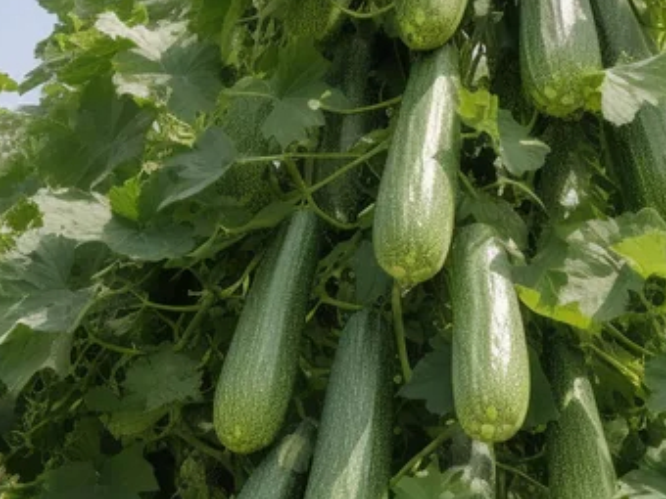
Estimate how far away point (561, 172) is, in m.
2.502
